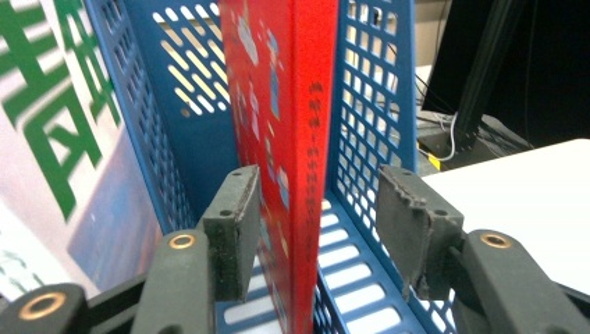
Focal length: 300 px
From the upright red book near 285,139 to the blue file rack near 369,105 it is 153 mm.
The distance between the camera and the blue file rack near 369,105 comes out to 243 mm.
Weighing the spot at 280,284 against the upright red book near 285,139 for camera distance, the nearer is the upright red book near 285,139.
From the viewpoint of this photo, the spot at 228,81 is 239 mm away.
